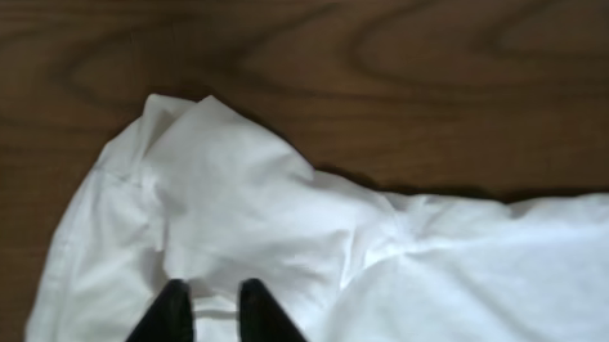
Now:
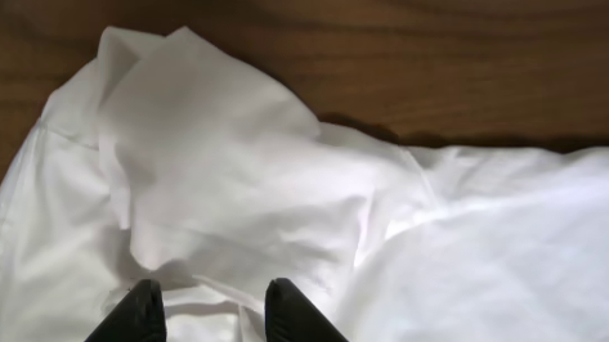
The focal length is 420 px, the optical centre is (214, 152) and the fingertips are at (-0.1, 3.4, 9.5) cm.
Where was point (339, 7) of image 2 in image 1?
[330, 80]
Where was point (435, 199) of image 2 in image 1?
[405, 236]
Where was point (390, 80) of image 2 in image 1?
[370, 138]
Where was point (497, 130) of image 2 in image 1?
[459, 179]
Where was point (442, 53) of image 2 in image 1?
[412, 117]
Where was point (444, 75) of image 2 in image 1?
[414, 135]
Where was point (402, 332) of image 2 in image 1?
out of view
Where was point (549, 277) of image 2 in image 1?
[505, 304]
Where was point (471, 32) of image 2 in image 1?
[437, 101]
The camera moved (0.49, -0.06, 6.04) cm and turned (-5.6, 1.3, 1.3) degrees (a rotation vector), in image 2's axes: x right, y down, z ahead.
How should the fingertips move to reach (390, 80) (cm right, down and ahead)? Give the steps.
Same point in image 1: (370, 138)
Lens distortion: small
Corrected for the turn = (370, 138) rotated by (5.6, -1.3, -1.3) degrees = (360, 93)
Disparity in x = 360 − 390 = -30 px
Pixels from centre = 360 − 214 = 146 px
Depth = (focal length × move right − pixels from centre × move ahead) / disparity = (420 × 0.49 − 146 × 6.04) / (-30) = (205.8 − 881.84) / (-30) = -676.04 / (-30) = 22.5 cm
Right of the camera = (x − centre x) × depth / focal length = (390 − 214) × 22.5 / 420 = 9.4 cm
Down from the camera = (y − centre y) × depth / focal length = (80 − 152) × 22.5 / 420 = -3.9 cm
Offset = (right, down, depth) − fingertips = (9.4, -3.9, 22.5) − (-0.1, 3.4, 9.5) = (9.5, -7.3, 13.0) cm
Would the fingertips close on that exact spot? no
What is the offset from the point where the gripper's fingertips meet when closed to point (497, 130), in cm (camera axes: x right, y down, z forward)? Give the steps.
Same point in image 1: (459, 179)
Lens distortion: small
Corrected for the turn = (459, 179) rotated by (5.6, -1.3, -1.3) degrees = (446, 132)
Disparity in x = 446 − 497 = -51 px
Pixels from centre = 446 − 214 = 232 px
Depth = (focal length × move right − pixels from centre × move ahead) / disparity = (420 × 0.49 − 232 × 6.04) / (-51) = (205.8 − 1401.28) / (-51) = -1195.48 / (-51) = 23.4 cm
Right of the camera ≈ 16.0 cm
Down from the camera ≈ -1.2 cm
Offset = (right, down, depth) − fingertips = (16.0, -1.2, 23.4) − (-0.1, 3.4, 9.5) = (16.1, -4.6, 13.9) cm
Would the fingertips close on that exact spot? no
